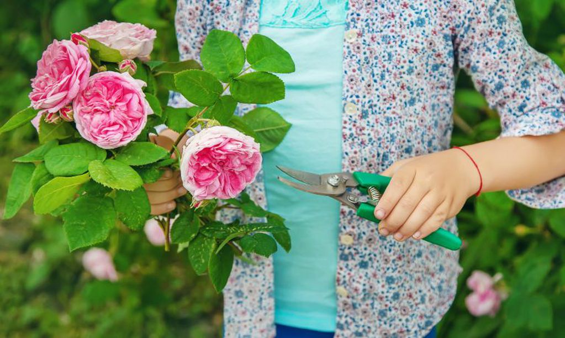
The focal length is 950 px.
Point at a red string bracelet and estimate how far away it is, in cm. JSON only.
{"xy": [475, 167], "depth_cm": 91.2}
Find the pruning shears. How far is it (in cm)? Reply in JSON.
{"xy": [357, 201], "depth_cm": 89.9}
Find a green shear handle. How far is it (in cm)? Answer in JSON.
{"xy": [370, 210], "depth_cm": 87.2}
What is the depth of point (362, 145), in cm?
96.3
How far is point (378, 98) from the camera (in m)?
0.957
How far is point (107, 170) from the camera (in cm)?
82.4
